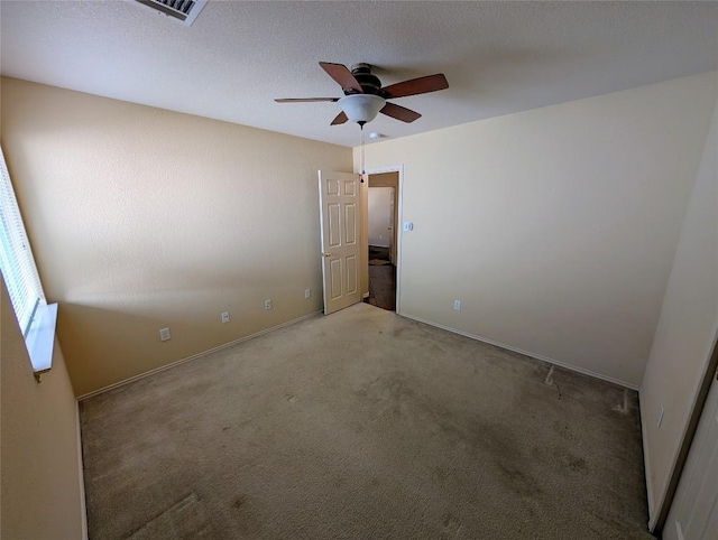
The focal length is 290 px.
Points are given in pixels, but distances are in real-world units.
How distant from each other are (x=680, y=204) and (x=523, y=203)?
3.31 ft

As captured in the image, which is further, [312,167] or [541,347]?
[312,167]

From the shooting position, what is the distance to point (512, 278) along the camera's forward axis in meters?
2.91

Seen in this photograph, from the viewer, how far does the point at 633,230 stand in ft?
7.25

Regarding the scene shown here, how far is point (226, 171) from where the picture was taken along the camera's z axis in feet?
9.45

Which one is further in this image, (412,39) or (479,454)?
(479,454)

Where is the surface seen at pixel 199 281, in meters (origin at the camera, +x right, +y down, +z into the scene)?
(-1.61, 0.12, 2.87)

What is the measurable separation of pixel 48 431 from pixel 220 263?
1964 millimetres

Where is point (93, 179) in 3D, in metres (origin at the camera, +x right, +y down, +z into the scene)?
(-2.03, -0.69, 2.18)

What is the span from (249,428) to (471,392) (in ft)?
5.73

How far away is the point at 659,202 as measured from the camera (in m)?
2.08

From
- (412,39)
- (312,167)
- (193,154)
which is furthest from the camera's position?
(312,167)

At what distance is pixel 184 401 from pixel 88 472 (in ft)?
2.13

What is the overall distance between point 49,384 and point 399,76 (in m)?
2.64

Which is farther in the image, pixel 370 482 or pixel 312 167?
pixel 312 167

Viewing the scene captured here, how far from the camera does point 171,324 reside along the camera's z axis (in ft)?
8.98

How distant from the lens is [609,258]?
7.68 ft

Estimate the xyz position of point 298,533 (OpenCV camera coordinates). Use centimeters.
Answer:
(-29, 128, 139)

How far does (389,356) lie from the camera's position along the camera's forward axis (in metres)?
2.92

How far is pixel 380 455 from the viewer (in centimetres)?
180

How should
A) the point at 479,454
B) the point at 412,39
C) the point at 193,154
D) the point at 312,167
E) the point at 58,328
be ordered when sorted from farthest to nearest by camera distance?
the point at 312,167 → the point at 193,154 → the point at 58,328 → the point at 479,454 → the point at 412,39

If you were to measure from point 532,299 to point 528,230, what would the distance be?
26.9 inches

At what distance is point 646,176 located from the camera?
2102mm
